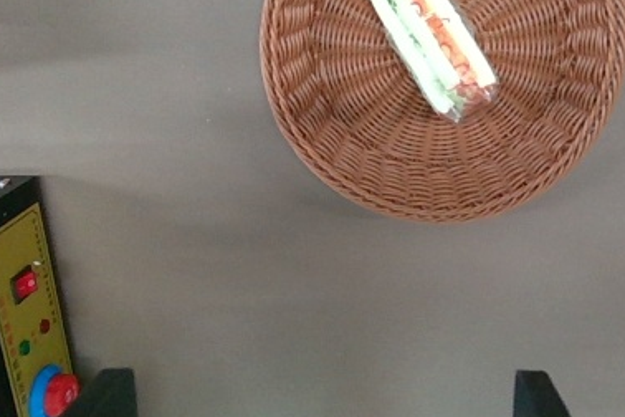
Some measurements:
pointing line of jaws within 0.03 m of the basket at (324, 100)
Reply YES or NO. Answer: NO
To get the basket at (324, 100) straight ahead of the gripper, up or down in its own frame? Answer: up
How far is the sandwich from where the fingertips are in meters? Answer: 0.347 m
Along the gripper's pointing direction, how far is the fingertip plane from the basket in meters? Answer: 0.419 m
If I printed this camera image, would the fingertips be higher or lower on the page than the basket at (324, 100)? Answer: lower
